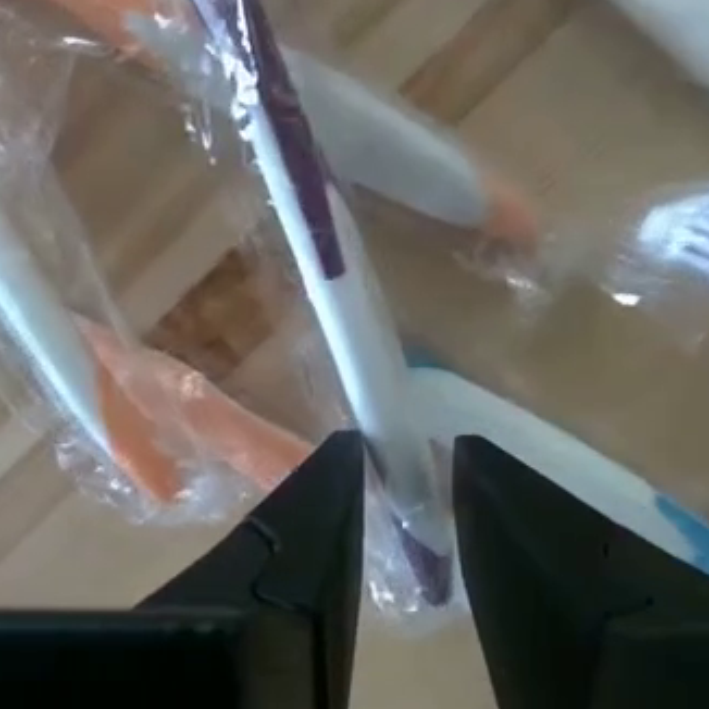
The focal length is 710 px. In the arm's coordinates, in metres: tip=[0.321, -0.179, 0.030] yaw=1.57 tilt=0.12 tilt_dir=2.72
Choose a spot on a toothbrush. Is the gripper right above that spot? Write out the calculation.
Toothbrush: pixel (399, 157)
Where the gripper would land: (393, 441)
Gap right in the image ≈ 0.001 m
Gap up in the image ≈ 0.047 m
Image right, in the arm's axes = (cos(yaw), sin(yaw)) = (cos(1.57), sin(1.57)) = (0.001, 1.000)
Image up, in the arm's axes = (-sin(yaw), cos(yaw)) = (-1.000, 0.001)
Move = gap right × image right + gap up × image up = 0.001 × (0.001, 1.000) + 0.047 × (-1.000, 0.001) = (-0.047, 0.001) m
Target = tip + move = (0.321, -0.179) + (-0.047, 0.001) = (0.274, -0.178) m
Length of the move = √((-0.047)² + 0.001²) = 0.047 m
Lined up (within 0.02 m)? 0.047 ≥ 0.02, so no
